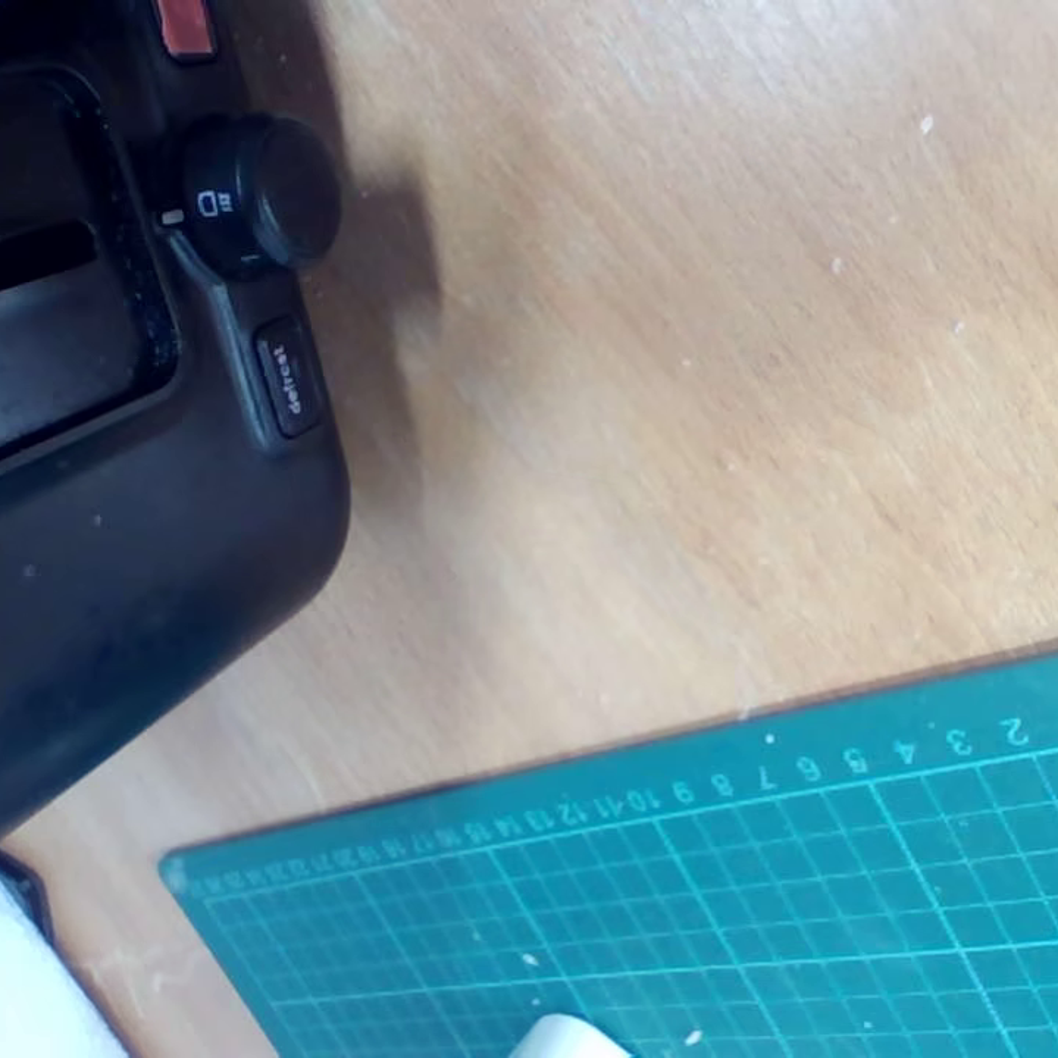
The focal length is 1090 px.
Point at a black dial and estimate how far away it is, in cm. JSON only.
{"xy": [259, 163], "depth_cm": 24.7}
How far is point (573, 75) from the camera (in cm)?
26.9
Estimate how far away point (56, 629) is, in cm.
22.8
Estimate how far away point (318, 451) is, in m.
0.300
